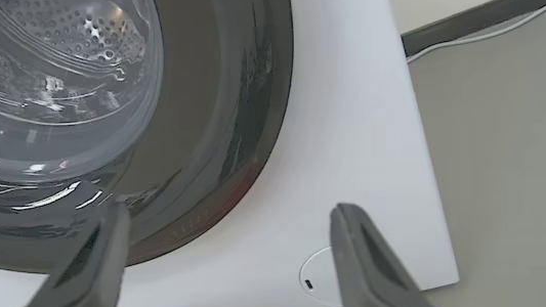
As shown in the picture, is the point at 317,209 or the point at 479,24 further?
the point at 479,24

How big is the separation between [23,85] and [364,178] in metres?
0.35

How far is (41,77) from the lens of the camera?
47.4cm

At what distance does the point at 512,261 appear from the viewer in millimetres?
656

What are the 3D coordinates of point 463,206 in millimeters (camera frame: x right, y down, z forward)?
(276, 77, 755)

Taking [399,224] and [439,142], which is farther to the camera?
[439,142]

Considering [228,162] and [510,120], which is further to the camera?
[510,120]

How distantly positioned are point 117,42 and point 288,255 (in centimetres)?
29.9

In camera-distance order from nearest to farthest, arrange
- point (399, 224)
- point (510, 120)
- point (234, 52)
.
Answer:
1. point (234, 52)
2. point (399, 224)
3. point (510, 120)

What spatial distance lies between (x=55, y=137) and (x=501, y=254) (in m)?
0.56

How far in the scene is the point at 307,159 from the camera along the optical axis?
49.6 cm

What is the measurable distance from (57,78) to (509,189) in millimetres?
627

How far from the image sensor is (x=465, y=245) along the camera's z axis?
698 mm

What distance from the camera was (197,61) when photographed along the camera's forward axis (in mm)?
405

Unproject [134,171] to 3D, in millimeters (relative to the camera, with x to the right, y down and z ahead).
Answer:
(-130, 17, 463)

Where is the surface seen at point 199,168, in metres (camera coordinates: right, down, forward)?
(-0.067, 0.014, 0.455)

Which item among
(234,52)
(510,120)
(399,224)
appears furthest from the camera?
(510,120)

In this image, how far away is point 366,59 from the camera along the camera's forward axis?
434 millimetres

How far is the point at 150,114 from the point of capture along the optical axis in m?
0.45

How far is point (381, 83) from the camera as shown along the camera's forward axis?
17.68 inches

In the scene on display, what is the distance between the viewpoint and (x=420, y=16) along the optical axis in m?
1.10

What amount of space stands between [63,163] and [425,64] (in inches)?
32.59

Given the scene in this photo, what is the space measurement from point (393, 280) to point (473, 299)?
0.61 metres
